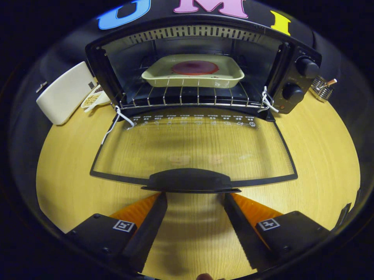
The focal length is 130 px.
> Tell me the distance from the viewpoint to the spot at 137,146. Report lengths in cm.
About 19.2 cm from the camera.
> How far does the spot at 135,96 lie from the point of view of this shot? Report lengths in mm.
The camera is 197 mm from the spot at 135,96.
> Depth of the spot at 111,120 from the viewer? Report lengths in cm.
The depth is 21.9 cm.
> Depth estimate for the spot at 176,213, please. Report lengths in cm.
Close to 13.2 cm.
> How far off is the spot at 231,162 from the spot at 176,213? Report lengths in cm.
That's roughly 11.0 cm.
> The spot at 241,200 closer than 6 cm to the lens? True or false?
false
